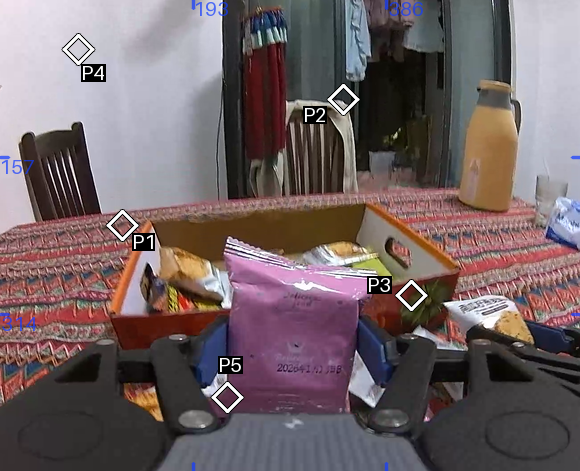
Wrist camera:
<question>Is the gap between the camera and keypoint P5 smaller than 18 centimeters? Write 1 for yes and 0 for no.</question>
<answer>1</answer>
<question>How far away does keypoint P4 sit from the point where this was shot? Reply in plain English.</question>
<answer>The range from the camera to keypoint P4 is 97.3 centimeters.</answer>
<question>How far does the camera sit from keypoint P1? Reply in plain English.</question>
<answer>Looking through the camera, keypoint P1 is about 62.4 centimeters away.</answer>
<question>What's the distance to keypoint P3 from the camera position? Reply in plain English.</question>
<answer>From the lens, keypoint P3 is about 29.3 centimeters away.</answer>
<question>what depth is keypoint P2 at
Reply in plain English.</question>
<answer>Relative to the camera, keypoint P2 sits at a depth of 201.9 centimeters.</answer>
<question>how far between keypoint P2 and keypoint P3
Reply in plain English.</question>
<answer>The segment joining keypoint P2 and keypoint P3 has a length of 197.7 centimeters.</answer>
